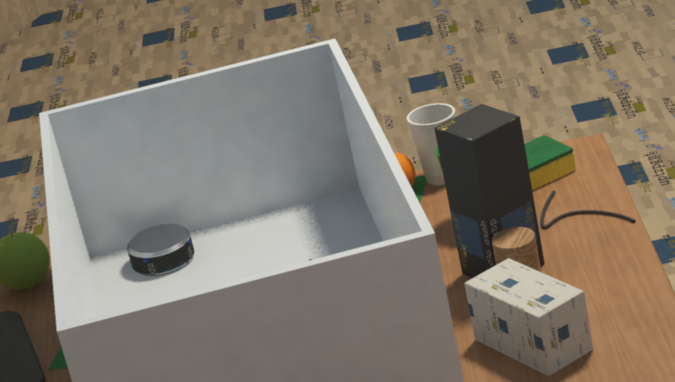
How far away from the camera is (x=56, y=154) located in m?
2.393

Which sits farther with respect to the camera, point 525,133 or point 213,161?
point 525,133

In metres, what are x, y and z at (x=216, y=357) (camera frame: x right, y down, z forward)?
(-0.126, 0.174, 1.949)

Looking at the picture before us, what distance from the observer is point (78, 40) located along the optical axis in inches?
219.84

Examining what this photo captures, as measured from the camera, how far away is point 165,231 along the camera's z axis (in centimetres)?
247.5

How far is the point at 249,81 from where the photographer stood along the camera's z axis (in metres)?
2.463

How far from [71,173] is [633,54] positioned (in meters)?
2.498

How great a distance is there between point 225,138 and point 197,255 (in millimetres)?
161

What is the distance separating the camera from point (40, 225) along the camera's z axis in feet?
14.713

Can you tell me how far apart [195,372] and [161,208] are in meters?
0.595

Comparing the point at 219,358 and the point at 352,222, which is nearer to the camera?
the point at 219,358

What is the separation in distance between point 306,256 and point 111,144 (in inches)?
11.85

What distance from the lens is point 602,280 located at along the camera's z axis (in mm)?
2217

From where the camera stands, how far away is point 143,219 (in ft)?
8.261

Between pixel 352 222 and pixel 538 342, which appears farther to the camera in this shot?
pixel 352 222

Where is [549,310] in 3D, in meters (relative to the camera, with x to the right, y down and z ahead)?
(0.230, 0.130, 2.030)

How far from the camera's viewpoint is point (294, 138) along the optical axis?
2.508 metres
